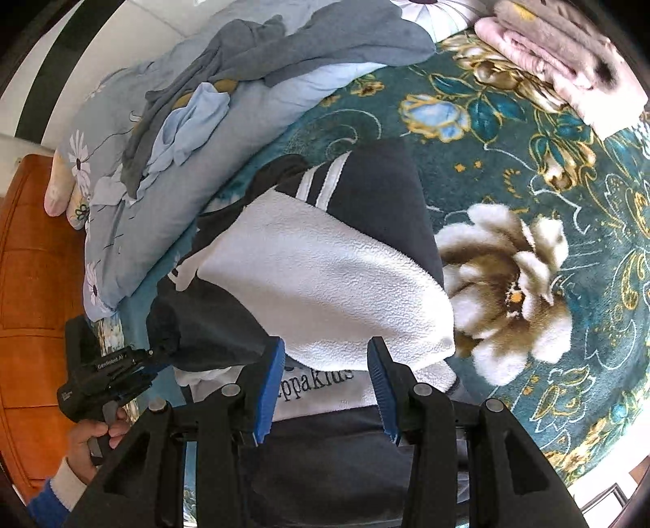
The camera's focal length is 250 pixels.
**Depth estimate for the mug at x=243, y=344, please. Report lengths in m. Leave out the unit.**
no mug visible

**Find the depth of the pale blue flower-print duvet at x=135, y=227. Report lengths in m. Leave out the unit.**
0.38

